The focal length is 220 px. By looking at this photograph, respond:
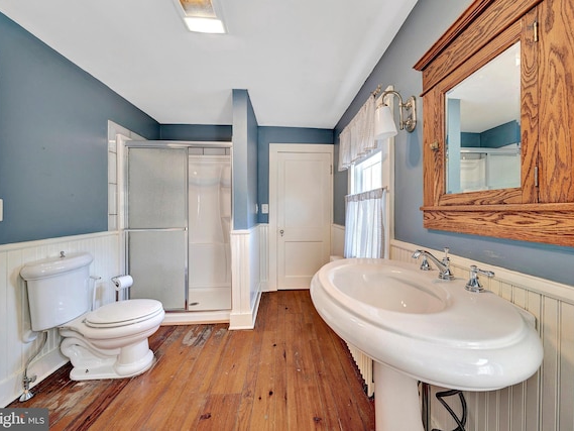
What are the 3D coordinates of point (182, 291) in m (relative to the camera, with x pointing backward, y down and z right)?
(-2.39, 0.78, -1.07)

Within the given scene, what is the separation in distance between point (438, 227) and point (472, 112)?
472 mm

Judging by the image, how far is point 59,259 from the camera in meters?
1.59

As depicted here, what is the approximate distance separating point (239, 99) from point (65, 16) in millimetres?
1140

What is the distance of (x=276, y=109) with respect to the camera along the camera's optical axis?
2.53 m

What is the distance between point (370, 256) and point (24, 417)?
2057 millimetres

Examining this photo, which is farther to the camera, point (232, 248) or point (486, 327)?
point (232, 248)

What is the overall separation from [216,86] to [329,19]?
120 cm

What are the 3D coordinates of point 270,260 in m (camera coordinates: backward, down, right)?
(-3.07, 0.62, -0.20)

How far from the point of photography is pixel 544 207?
550 millimetres

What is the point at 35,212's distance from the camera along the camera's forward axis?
1561 mm

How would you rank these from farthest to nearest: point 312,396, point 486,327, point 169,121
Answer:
point 169,121, point 312,396, point 486,327

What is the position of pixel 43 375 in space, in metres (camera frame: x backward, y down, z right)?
(-1.57, 1.05, -1.57)

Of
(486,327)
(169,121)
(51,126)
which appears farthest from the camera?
(169,121)

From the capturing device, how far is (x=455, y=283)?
2.47 feet

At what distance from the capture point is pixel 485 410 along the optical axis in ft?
2.42

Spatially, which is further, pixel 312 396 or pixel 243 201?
pixel 243 201

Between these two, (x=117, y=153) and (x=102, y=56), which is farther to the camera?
(x=117, y=153)

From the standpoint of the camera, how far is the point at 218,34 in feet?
4.82

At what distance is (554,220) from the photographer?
0.53 m

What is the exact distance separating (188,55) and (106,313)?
190cm

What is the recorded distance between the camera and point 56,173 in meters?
1.70

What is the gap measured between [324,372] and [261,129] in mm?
2791
